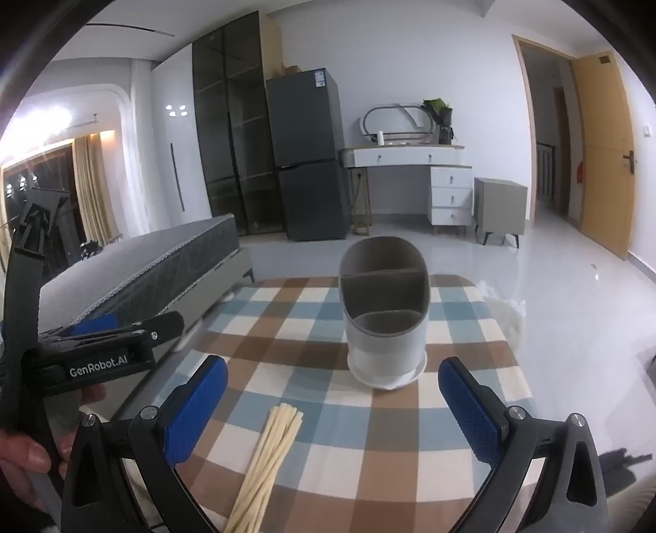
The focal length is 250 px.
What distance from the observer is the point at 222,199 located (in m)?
2.12

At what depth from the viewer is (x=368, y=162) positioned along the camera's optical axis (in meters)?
1.70

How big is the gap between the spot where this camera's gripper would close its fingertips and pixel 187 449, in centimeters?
8.7

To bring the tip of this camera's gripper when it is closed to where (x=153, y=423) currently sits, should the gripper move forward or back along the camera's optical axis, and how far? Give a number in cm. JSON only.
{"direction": "back", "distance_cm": 7.2}

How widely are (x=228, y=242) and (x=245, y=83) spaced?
1551 mm

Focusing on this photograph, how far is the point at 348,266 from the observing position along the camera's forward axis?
0.32 metres

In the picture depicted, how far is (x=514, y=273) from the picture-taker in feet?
4.05

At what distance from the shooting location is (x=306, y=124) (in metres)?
1.58

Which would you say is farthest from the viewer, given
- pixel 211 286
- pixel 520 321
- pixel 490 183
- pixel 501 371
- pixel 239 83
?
pixel 239 83

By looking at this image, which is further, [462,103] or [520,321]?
[462,103]

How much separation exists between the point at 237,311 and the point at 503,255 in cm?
167.9

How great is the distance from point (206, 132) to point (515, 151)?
289.0 cm

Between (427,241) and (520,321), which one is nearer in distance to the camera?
(520,321)

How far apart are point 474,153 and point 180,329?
8.053 feet

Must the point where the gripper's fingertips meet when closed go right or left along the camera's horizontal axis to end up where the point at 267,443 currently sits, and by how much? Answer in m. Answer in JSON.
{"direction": "left", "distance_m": 0.083}

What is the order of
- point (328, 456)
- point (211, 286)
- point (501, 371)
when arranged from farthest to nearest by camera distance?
point (211, 286) → point (501, 371) → point (328, 456)

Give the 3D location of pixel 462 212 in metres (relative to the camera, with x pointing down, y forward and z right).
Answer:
(-0.570, 1.739, 1.001)

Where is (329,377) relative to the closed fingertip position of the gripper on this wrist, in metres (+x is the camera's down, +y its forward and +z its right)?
(0.099, 0.226, -0.009)

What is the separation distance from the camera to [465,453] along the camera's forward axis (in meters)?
0.21

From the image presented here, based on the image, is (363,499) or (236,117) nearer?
(363,499)

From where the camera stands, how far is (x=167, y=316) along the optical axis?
14.4 cm

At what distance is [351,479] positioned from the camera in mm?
212

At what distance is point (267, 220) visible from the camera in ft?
7.06

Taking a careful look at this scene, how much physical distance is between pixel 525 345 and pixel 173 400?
1.06 metres

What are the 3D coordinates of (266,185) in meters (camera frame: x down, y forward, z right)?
(-0.846, 1.987, -0.581)

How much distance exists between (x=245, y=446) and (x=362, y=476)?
0.15m

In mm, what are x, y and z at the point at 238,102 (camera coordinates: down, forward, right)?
(-1567, 1642, -822)
